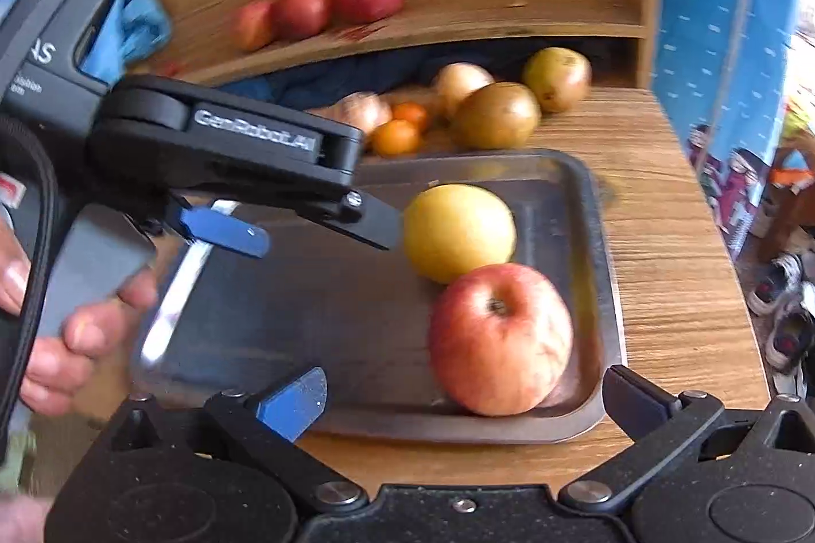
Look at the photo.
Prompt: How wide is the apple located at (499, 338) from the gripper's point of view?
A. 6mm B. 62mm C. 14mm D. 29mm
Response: B

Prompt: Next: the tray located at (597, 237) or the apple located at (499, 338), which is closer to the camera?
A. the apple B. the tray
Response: A

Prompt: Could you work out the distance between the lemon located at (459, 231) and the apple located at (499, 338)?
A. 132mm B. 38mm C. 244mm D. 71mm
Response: D

